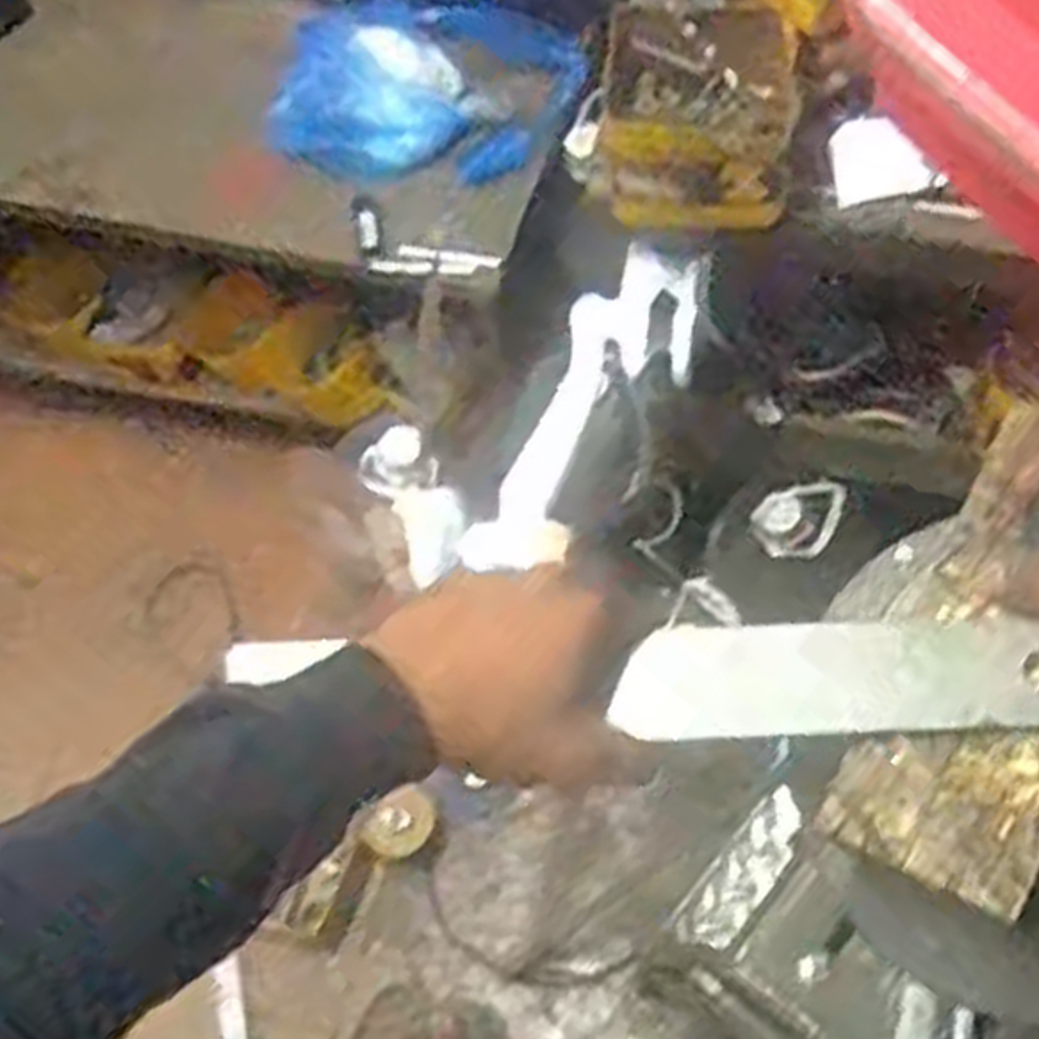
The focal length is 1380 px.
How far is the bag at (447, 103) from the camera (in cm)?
135.5
